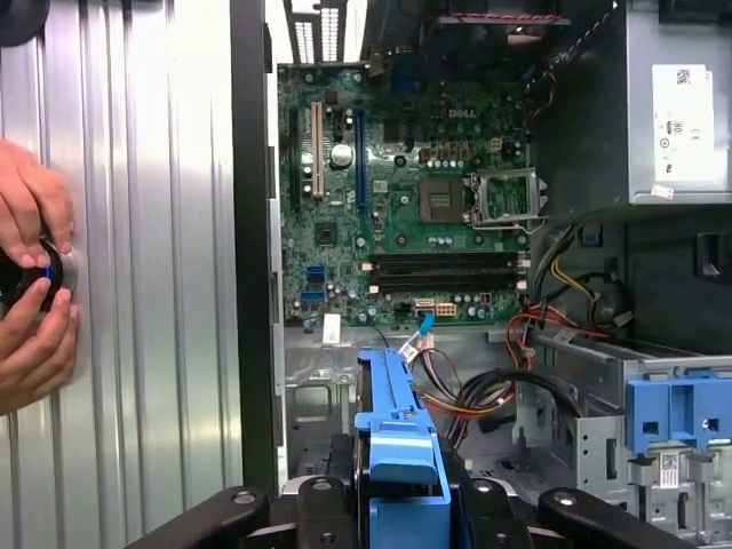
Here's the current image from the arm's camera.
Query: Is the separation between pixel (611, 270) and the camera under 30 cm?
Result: No
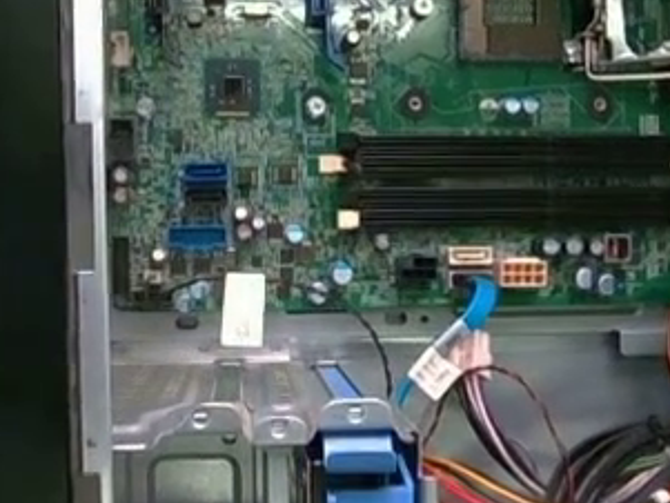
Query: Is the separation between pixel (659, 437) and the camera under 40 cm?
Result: Yes
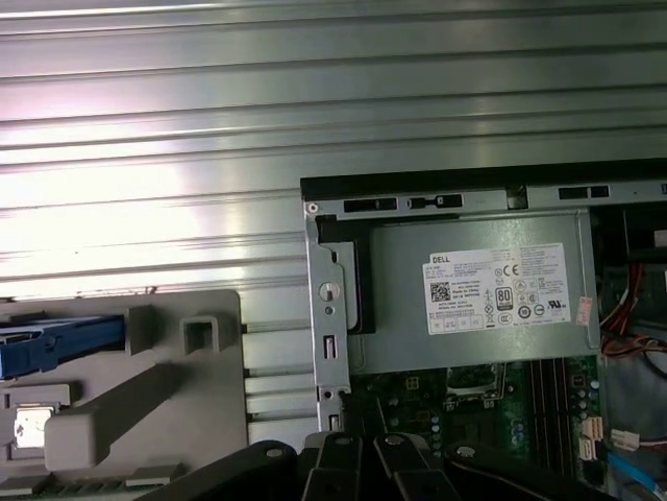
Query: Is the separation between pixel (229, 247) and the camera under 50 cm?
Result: Yes
